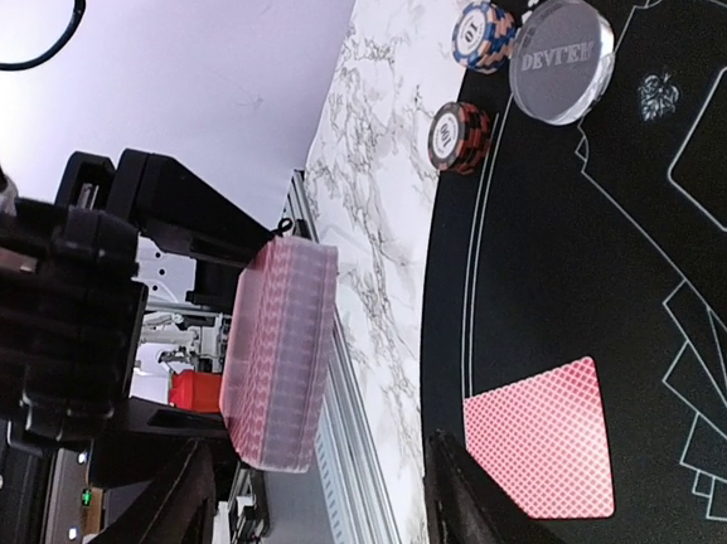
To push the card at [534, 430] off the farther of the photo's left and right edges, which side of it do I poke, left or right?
right
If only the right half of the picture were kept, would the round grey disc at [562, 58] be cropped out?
no
